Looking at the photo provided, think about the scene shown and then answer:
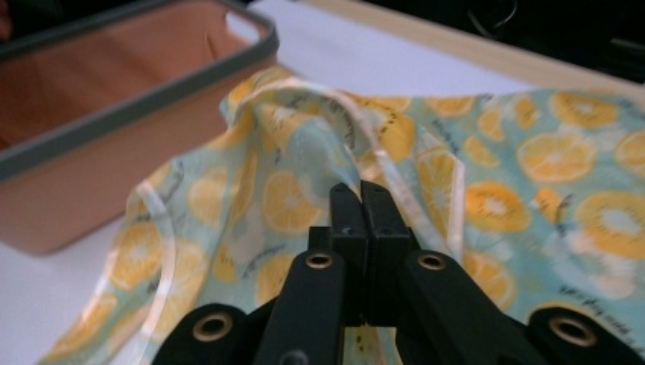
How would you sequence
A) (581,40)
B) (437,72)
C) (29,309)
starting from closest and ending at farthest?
(29,309)
(437,72)
(581,40)

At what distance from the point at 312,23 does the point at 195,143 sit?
0.960 feet

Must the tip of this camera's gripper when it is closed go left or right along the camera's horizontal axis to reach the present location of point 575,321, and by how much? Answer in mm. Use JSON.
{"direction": "right", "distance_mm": 33}

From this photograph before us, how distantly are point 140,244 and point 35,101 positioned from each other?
0.25 meters

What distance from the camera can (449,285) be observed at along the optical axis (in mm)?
62

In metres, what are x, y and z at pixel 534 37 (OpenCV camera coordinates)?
(0.910, -0.621, 1.402)

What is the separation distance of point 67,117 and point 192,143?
0.653 ft

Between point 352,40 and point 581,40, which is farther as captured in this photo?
point 581,40

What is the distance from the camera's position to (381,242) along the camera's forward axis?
7.5 cm

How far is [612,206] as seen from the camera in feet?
0.69

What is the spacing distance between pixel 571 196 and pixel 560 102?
0.323 ft

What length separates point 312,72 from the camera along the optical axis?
0.38 m

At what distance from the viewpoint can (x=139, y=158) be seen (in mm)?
245

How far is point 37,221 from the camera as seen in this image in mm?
228

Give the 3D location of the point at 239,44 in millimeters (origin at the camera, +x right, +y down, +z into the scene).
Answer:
(-89, -149, 356)

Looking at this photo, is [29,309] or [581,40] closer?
[29,309]

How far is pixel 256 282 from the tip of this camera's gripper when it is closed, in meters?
0.10

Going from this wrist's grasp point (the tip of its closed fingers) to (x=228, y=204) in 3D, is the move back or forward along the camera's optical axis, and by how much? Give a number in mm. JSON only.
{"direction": "forward", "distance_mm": 74}

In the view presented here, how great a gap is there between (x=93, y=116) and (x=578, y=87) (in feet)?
1.42

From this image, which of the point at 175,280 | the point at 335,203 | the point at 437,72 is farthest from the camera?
the point at 437,72

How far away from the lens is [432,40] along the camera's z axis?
16.92 inches

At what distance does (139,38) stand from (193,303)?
310 millimetres

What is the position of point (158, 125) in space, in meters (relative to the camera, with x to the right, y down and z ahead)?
(-0.118, -0.041, 0.239)

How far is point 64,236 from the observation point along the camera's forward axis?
24.8 centimetres

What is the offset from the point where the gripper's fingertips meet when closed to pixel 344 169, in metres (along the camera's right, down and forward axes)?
(-0.001, -0.011, 0.007)

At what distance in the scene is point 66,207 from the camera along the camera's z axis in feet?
0.77

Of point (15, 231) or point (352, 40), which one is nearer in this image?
point (15, 231)
